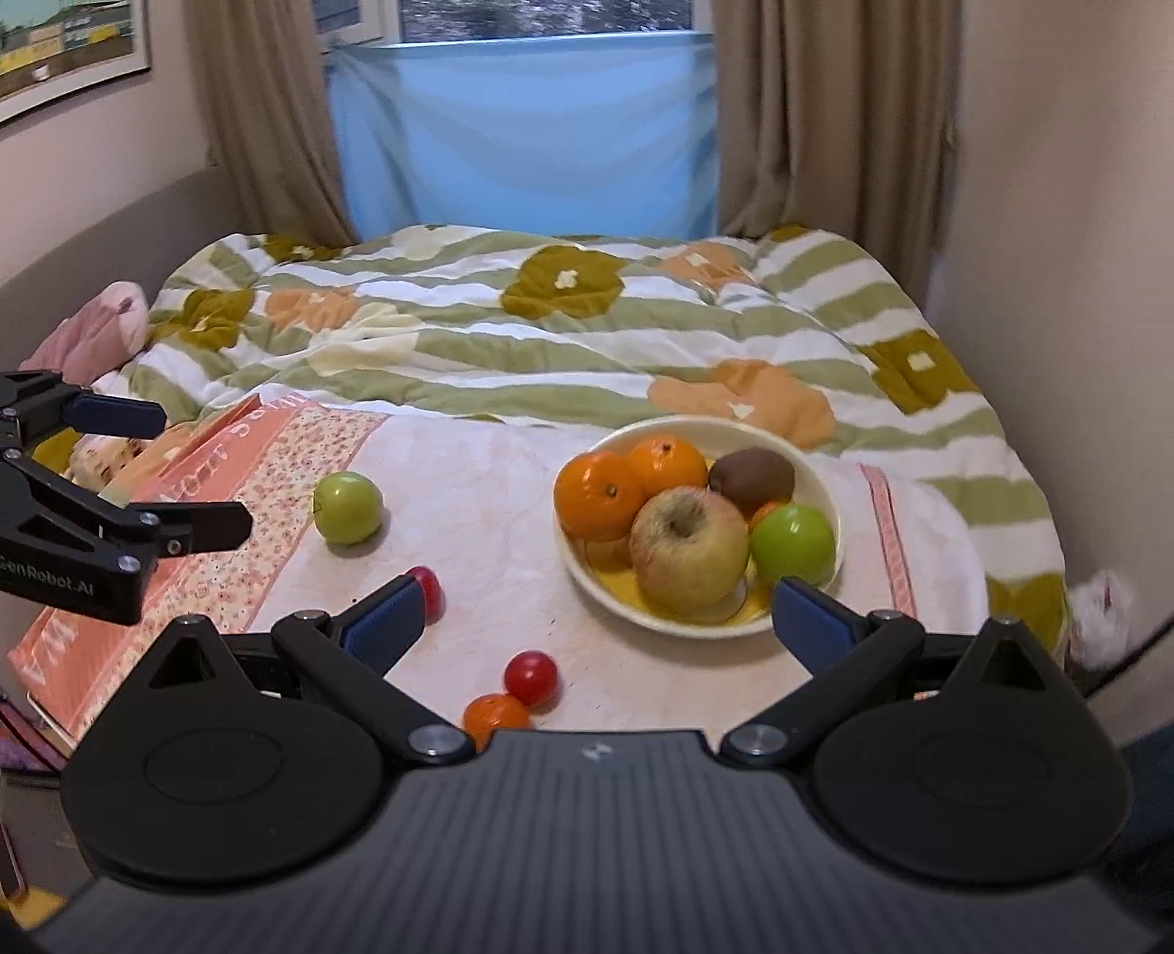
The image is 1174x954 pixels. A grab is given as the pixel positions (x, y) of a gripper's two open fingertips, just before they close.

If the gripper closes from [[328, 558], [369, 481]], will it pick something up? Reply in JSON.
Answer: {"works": true}

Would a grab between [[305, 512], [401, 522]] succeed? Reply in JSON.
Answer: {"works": true}

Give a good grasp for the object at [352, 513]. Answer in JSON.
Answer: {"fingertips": [[308, 539], [395, 495]]}

